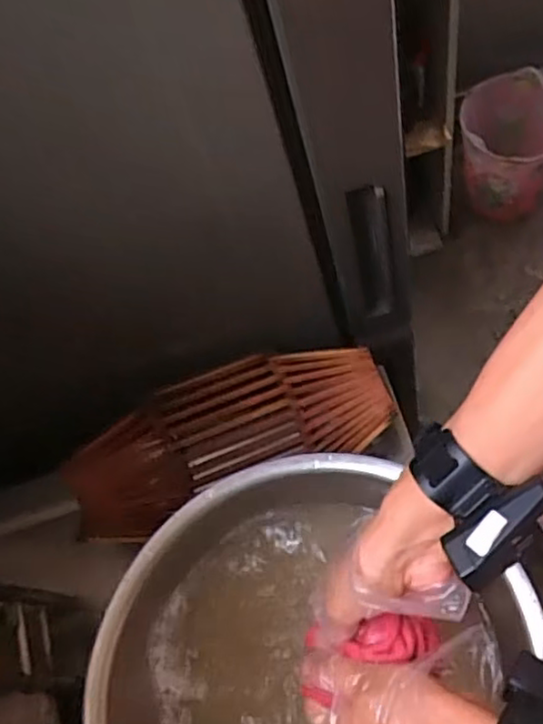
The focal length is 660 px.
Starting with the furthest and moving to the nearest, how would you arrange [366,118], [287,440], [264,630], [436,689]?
[366,118]
[287,440]
[264,630]
[436,689]

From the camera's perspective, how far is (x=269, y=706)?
53.5 centimetres

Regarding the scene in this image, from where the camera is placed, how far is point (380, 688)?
15.76 inches

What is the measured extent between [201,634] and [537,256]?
1.52 m

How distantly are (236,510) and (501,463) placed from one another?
26.4cm

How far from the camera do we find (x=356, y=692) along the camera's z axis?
413 millimetres

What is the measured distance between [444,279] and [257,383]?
1.18 meters

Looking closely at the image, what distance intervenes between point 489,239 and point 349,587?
1.57 m

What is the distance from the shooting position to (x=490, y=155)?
5.053ft

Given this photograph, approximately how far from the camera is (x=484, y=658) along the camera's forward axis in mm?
424

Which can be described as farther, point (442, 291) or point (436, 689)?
point (442, 291)

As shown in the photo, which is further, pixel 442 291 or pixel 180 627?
pixel 442 291

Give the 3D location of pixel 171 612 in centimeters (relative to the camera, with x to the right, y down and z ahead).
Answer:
(-8.1, 21.2, 57.4)

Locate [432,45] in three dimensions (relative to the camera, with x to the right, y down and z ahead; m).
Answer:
(0.308, -0.595, 1.248)

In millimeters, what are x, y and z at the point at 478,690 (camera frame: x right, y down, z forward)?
(142, 226, 427)

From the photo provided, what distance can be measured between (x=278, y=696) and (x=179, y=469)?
9.42 inches

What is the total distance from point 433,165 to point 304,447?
4.152ft

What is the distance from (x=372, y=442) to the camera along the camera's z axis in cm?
61.5

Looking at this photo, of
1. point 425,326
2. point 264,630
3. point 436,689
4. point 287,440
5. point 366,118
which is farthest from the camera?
point 425,326

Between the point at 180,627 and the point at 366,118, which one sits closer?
the point at 180,627

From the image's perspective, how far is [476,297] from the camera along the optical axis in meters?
1.71

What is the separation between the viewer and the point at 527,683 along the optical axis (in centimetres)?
38.4

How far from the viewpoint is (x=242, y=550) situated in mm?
596
